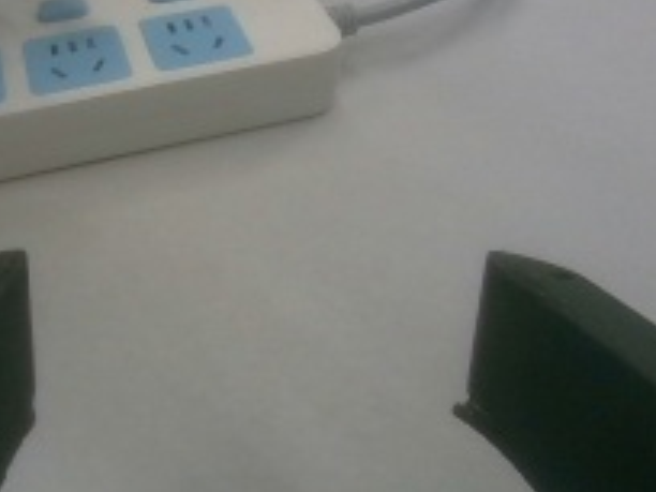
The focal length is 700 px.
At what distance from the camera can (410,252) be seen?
0.22m

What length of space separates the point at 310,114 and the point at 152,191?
0.07 meters

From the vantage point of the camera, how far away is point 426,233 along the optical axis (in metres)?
0.23

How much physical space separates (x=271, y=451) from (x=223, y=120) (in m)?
0.12

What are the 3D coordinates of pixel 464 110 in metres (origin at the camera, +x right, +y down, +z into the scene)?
(0.048, -0.049, 0.269)

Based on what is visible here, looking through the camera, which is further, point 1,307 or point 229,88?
point 229,88

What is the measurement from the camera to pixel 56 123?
21.4 cm

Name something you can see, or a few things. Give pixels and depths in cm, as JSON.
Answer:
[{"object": "power strip", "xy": [107, 72], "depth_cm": 22.1}]

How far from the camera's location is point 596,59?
29.7 centimetres

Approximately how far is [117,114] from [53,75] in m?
0.03

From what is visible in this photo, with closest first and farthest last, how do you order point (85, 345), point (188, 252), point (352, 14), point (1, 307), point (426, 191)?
point (1, 307) → point (85, 345) → point (188, 252) → point (426, 191) → point (352, 14)

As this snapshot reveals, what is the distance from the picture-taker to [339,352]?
0.20 m

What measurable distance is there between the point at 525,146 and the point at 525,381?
0.18m

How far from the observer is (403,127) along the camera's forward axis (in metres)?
0.26

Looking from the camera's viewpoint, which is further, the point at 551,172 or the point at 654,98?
the point at 654,98

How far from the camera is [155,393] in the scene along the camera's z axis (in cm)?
18.3

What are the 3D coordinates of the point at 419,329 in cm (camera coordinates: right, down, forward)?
(2.5, 2.4, 20.7)

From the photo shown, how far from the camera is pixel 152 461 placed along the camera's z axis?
0.17 m
